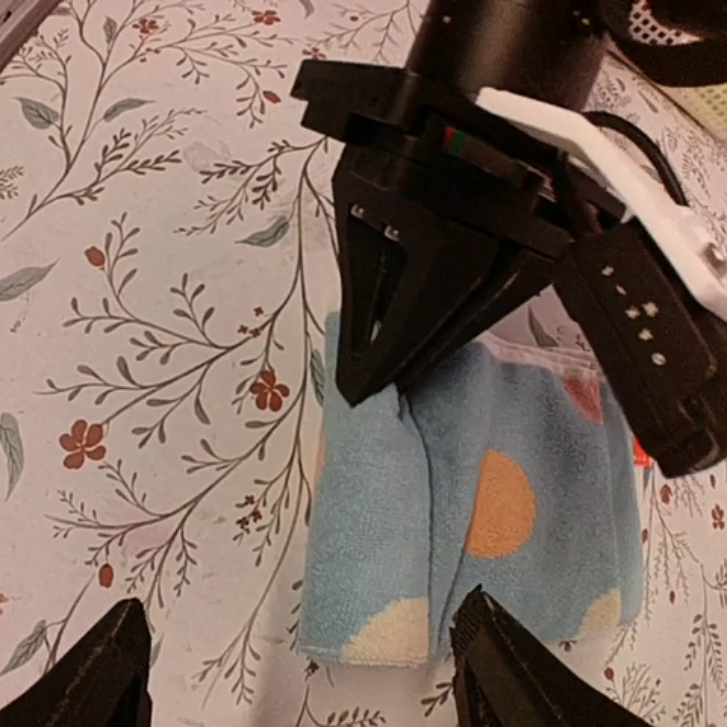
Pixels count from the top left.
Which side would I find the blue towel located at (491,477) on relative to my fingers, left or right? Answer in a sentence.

The side of the gripper that the blue towel is on is the right.

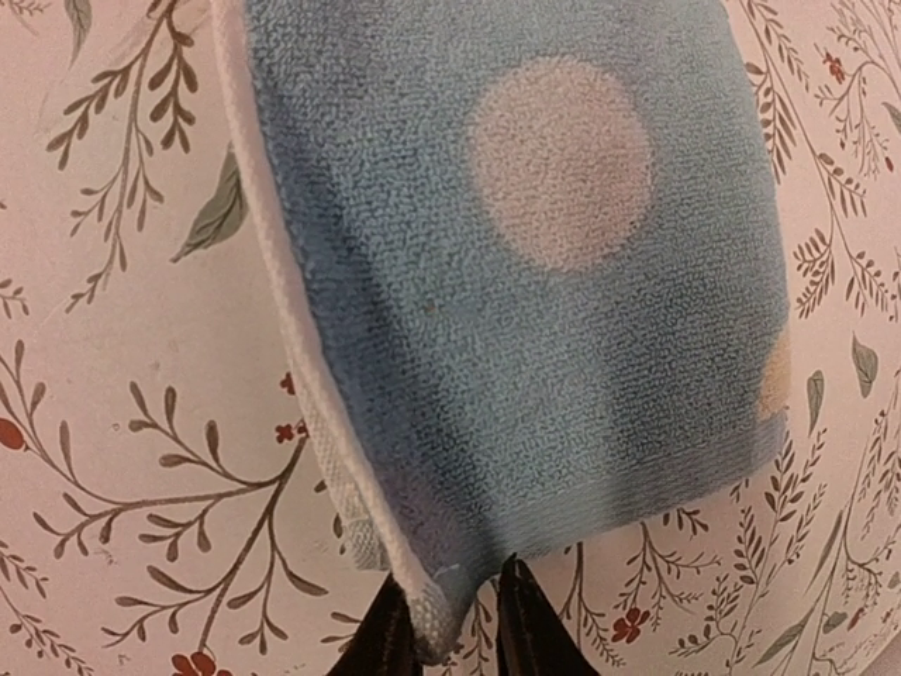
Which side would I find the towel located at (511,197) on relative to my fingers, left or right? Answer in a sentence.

The side of the gripper that the towel is on is the right.

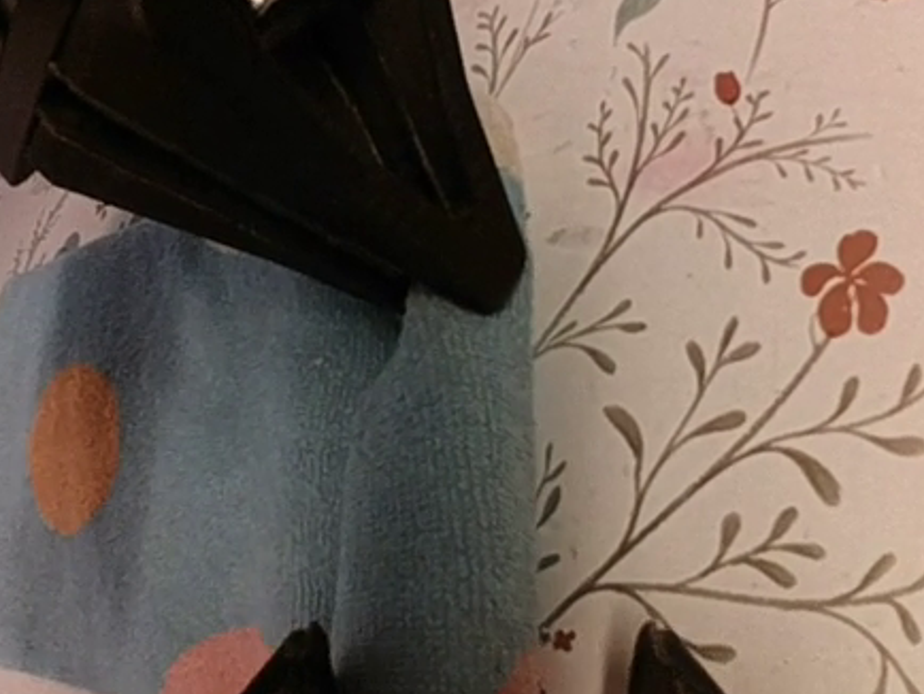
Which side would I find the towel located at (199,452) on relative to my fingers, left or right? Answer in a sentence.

The side of the gripper that the towel is on is the left.

